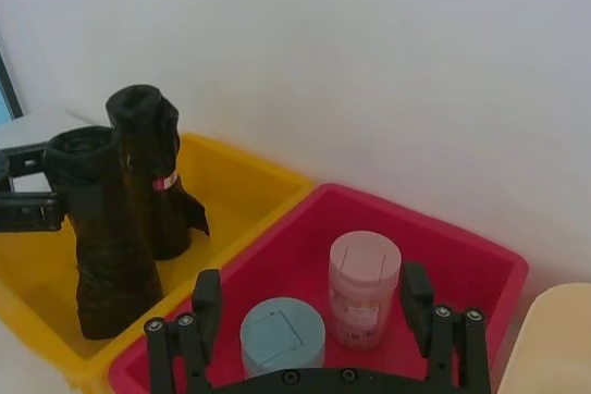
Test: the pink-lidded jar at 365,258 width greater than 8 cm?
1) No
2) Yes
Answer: 1
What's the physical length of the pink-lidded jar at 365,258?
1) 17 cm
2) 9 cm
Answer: 2
